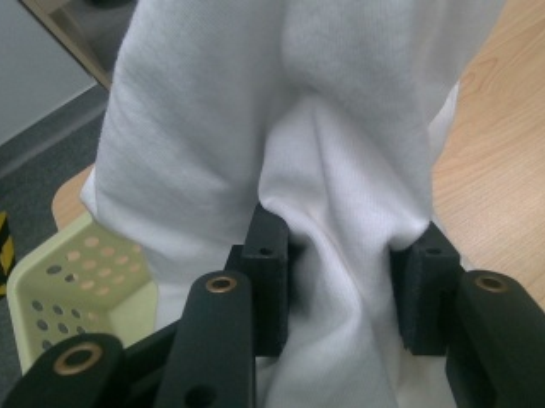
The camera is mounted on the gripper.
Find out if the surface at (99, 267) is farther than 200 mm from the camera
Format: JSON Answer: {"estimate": true}
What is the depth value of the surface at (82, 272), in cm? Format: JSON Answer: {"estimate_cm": 26.9}
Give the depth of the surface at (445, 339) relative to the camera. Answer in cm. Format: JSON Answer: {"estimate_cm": 7.7}
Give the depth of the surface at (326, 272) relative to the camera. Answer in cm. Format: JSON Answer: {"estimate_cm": 8.1}
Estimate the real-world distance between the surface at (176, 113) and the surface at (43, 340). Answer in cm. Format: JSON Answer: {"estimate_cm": 20.9}
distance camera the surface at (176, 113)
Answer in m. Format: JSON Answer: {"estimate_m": 0.086}
